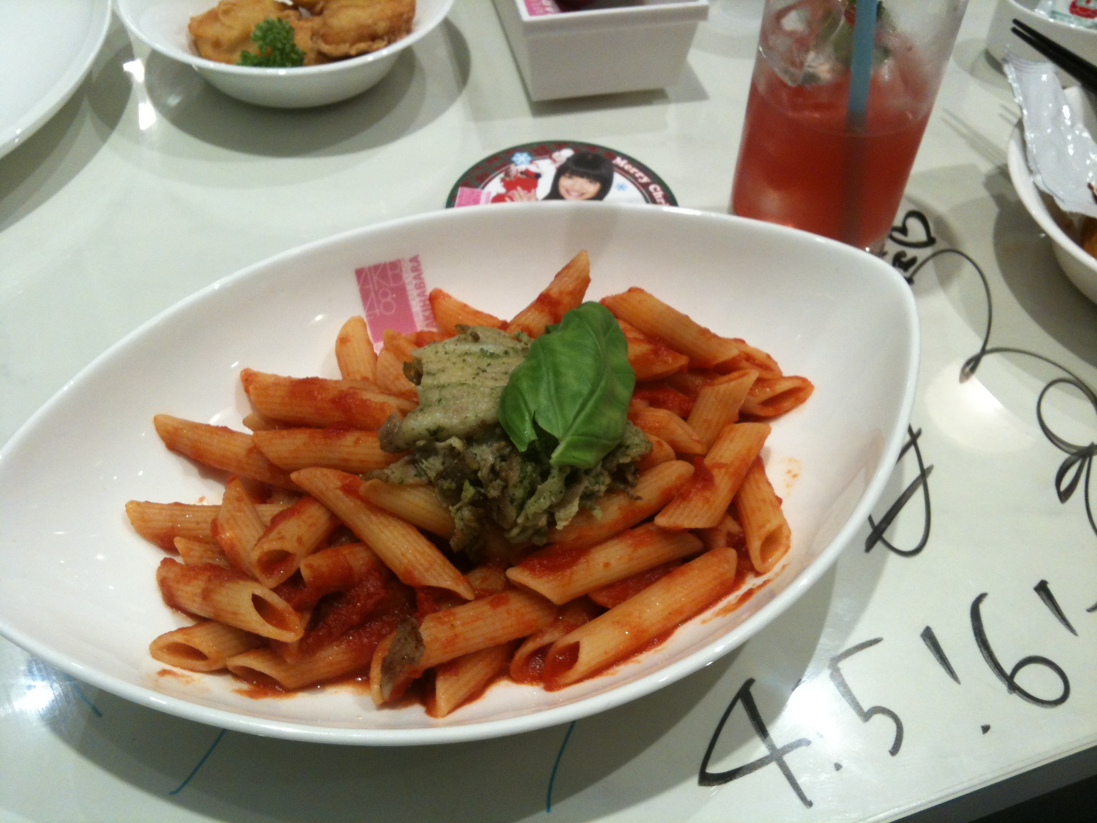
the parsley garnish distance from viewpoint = 41.1 cm
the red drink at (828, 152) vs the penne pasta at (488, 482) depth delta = 8.4 cm
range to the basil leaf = 24.4 cm
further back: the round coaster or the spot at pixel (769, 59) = the round coaster
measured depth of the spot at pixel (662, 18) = 42.0 cm
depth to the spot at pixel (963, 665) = 28.2 cm
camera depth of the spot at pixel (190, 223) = 40.2 cm
